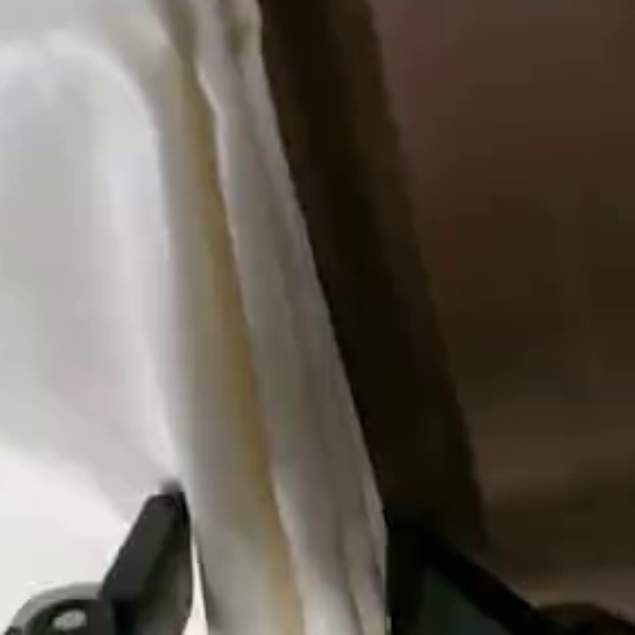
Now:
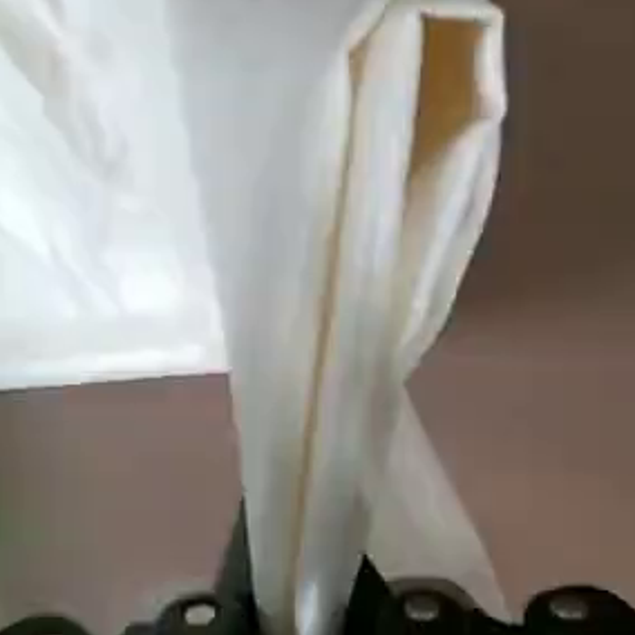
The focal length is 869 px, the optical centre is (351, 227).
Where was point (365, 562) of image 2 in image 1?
on the gripper
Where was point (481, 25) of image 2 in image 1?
moved
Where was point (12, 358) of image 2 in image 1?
out of view
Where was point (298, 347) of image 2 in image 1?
moved
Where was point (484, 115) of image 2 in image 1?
moved
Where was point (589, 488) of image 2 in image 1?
out of view
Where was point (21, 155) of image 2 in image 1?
out of view
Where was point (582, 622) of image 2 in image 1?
on the gripper
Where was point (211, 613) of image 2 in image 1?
on the gripper
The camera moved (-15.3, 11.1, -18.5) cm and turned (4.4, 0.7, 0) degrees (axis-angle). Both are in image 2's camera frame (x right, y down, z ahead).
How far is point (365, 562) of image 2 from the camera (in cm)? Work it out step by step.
Same point in image 1: it moves with the camera, so can't triangulate
Depth ≈ 12.0 cm
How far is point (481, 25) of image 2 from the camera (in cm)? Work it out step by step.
Same point in image 1: it moved, so can't triangulate
Depth ≈ 17.2 cm
